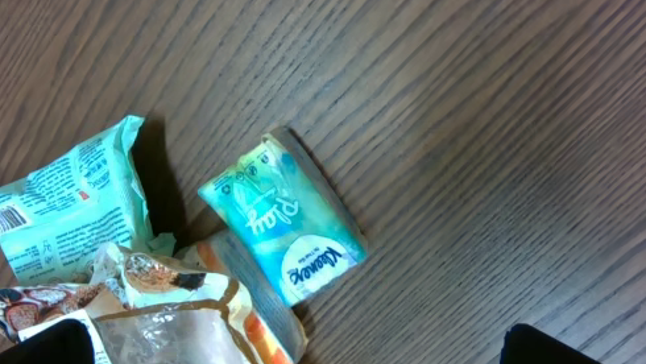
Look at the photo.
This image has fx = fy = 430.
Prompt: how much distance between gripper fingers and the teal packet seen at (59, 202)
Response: 18.6 cm

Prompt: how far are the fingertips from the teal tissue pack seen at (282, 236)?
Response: 10.6 cm

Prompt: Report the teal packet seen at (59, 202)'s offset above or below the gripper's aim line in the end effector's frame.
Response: 3.1 cm down

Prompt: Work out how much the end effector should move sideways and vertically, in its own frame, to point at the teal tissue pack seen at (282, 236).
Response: 0.8 cm left / 3.3 cm down

